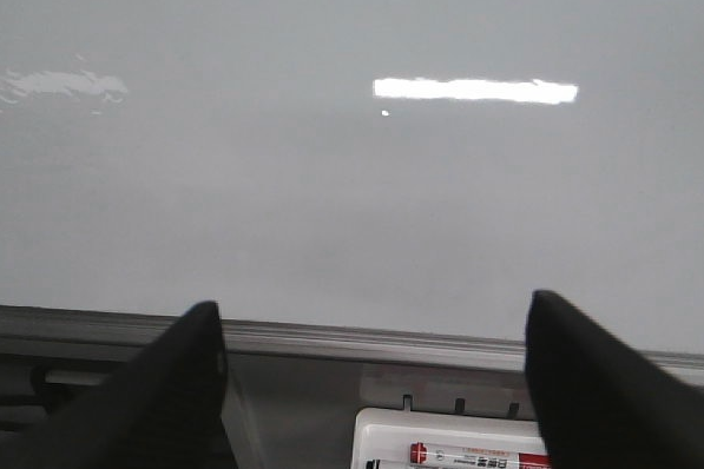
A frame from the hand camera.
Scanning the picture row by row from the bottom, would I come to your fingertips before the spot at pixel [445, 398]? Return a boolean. False.
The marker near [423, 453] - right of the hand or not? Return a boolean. True
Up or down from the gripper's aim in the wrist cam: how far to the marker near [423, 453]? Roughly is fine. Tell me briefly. About 27 centimetres down.
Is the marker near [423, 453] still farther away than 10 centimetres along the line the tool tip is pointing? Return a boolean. True
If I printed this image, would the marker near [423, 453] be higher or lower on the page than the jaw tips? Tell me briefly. The marker near [423, 453] is lower in the image.
